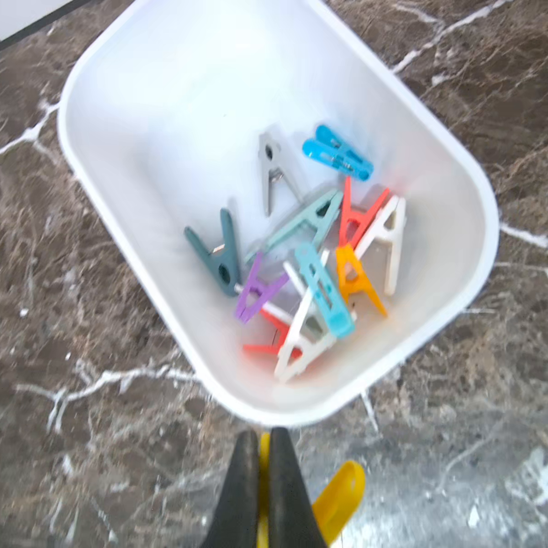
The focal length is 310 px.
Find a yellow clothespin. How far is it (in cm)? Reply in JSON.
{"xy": [340, 493], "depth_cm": 9.7}
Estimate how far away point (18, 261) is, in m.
0.268
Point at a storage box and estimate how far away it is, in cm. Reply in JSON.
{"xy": [158, 70], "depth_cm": 22.3}
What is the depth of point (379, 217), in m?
0.196
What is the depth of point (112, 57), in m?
0.198
